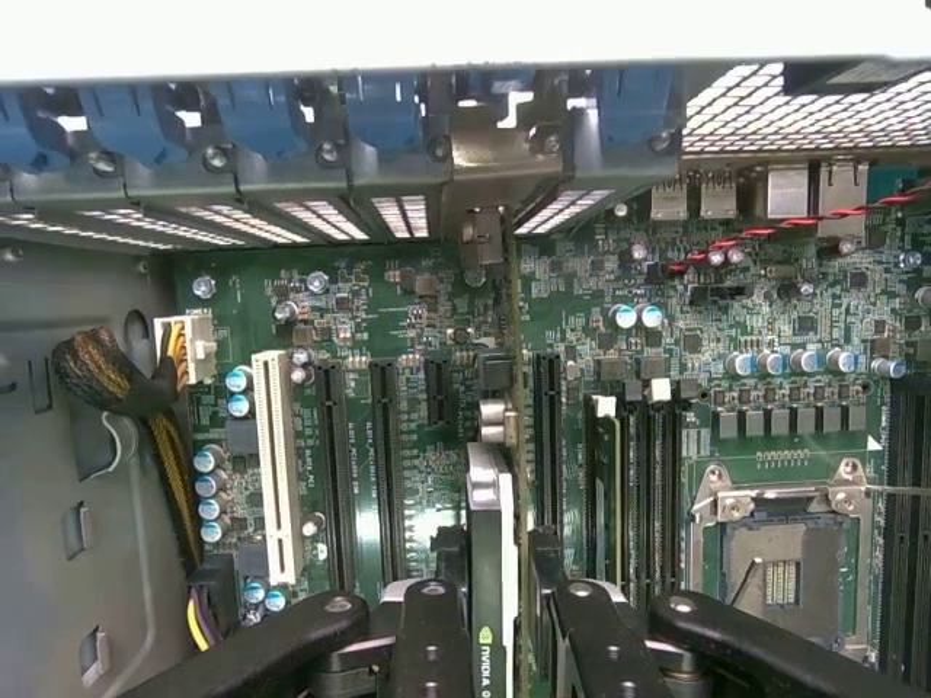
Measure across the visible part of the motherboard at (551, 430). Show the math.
True size: about 28.1 cm
Edges: (191, 424), (895, 437)
Apparent size = sqrt((895 - 191)^2 + (437 - 424)^2) = 704 px
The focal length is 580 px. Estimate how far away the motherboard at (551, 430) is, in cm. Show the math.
Depth = focal length * true size / apparent size = 580 * 28.1 / 704 = 23.2 cm
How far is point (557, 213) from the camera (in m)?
0.159
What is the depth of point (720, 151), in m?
0.178
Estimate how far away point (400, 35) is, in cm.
6.4
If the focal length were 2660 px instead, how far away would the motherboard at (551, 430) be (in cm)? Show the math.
Depth = focal length * true size / apparent size = 2660 * 28.1 / 704 = 106.2 cm
